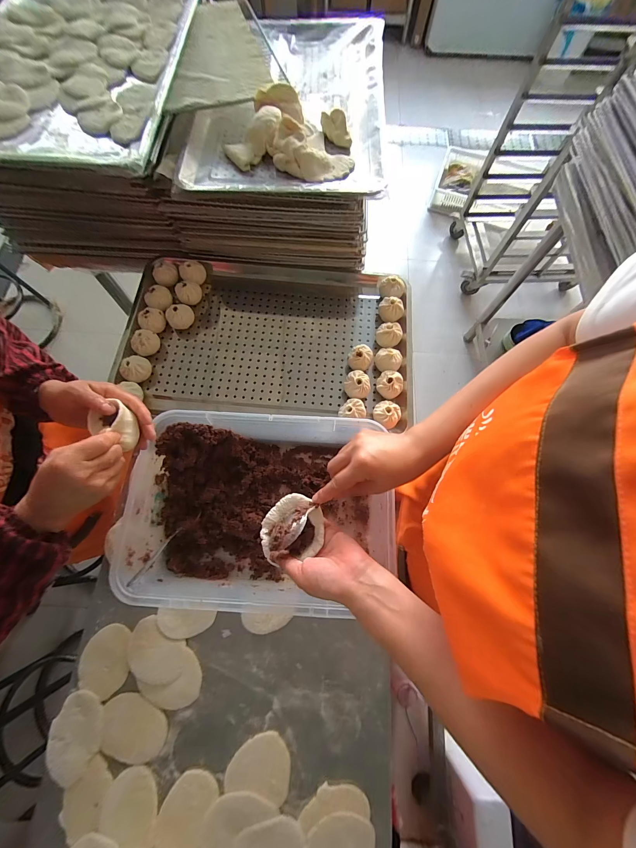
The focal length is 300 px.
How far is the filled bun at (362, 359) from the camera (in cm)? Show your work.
Edge pixels: (362, 344), (362, 371)
Physical size ~ 5.5 cm
Size in pixels = 371 - 344 = 27 px
Depth = focal length * physical size / size in pixels = 300 * 5.5 / 27 = 61.1 cm
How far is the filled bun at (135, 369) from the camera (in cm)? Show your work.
Edge pixels: (118, 369), (152, 369)
Physical size ~ 6.6 cm
Size in pixels = 152 - 118 = 34 px
Depth = focal length * physical size / size in pixels = 300 * 6.6 / 34 = 58.2 cm
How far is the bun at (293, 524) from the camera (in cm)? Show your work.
Edge pixels: (301, 494), (301, 559)
Physical size ~ 8.0 cm
Size in pixels = 559 - 494 = 65 px
Depth = focal length * physical size / size in pixels = 300 * 8.0 / 65 = 36.9 cm
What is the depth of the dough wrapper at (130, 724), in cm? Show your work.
Edge pixels: (133, 692), (133, 765)
Physical size ~ 10.8 cm
Size in pixels = 765 - 692 = 73 px
Depth = focal length * physical size / size in pixels = 300 * 10.8 / 73 = 44.4 cm
